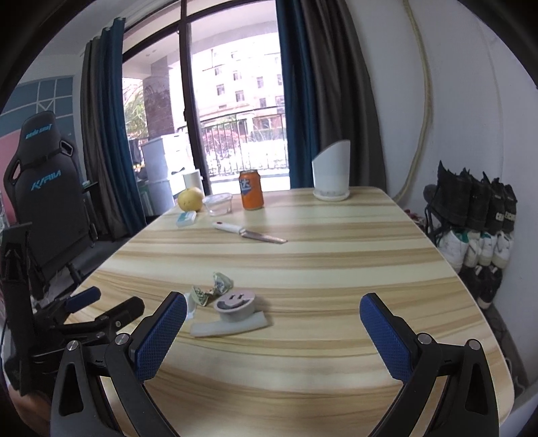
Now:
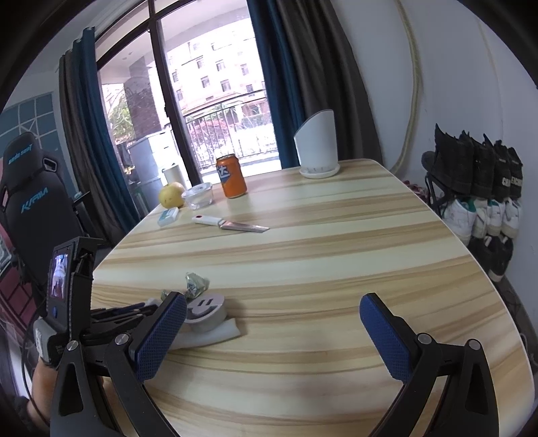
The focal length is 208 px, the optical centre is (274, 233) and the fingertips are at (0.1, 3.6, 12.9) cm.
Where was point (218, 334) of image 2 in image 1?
[249, 324]
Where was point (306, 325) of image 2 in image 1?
[320, 321]
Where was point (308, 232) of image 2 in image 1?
[320, 247]
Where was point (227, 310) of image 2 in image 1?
[254, 305]
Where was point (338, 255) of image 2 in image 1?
[346, 268]
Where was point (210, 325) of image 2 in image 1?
[242, 316]
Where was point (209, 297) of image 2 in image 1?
[239, 293]
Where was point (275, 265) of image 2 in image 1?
[292, 272]
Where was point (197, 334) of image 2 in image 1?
[229, 323]
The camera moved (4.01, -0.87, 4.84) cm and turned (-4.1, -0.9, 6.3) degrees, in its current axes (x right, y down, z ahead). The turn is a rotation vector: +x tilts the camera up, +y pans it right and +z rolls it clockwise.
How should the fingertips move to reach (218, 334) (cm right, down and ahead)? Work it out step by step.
Same point in image 1: (249, 324)
Lens distortion: too large to triangulate
Depth ≈ 19.0 cm
Right of the camera ≈ -5.7 cm
Down from the camera ≈ 10.4 cm
From the fingertips = (right, down, depth) - fingertips = (-5.7, 10.4, 19.0) - (0.1, 3.6, 12.9) = (-5.8, 6.8, 6.1) cm
Between the fingers? no
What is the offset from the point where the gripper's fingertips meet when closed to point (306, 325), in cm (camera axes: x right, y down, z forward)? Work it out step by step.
Same point in image 1: (320, 321)
Lens distortion: too large to triangulate
Depth ≈ 19.0 cm
Right of the camera ≈ 3.2 cm
Down from the camera ≈ 9.2 cm
From the fingertips = (right, down, depth) - fingertips = (3.2, 9.2, 19.0) - (0.1, 3.6, 12.9) = (3.1, 5.6, 6.1) cm
Between the fingers? no
